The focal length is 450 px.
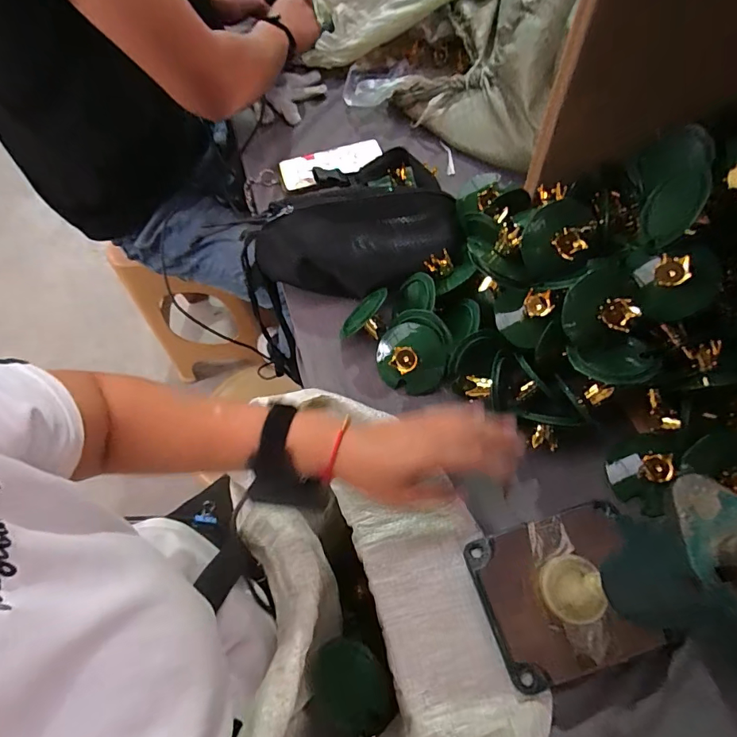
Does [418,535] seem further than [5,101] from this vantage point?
No

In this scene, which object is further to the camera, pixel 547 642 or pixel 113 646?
pixel 547 642

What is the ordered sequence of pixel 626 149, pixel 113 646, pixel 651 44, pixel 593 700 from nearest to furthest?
1. pixel 113 646
2. pixel 593 700
3. pixel 651 44
4. pixel 626 149

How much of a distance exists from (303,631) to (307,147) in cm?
69.1

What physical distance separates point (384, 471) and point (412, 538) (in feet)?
0.376

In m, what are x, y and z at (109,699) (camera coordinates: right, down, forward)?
(-0.119, 0.151, 0.204)

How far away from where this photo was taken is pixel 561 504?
1.411 feet

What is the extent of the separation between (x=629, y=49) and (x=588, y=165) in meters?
0.124

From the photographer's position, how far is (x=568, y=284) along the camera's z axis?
0.433 meters

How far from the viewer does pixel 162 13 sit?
0.515 m

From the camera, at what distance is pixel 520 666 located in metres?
0.365

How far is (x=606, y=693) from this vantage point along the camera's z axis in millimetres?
349

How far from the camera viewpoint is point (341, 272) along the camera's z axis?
549 millimetres

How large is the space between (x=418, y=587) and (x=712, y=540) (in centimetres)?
26.7

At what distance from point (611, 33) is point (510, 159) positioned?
22.9 centimetres

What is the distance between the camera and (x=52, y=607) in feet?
0.649

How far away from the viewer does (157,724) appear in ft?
0.702

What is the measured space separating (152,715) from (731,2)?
2.120 ft

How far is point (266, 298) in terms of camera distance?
0.790m

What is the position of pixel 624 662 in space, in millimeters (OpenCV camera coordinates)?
(203, 233, 354)

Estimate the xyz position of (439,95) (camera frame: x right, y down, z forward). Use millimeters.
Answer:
(113, -433, 709)

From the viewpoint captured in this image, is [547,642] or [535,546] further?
[535,546]

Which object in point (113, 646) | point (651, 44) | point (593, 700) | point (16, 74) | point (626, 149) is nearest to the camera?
point (113, 646)
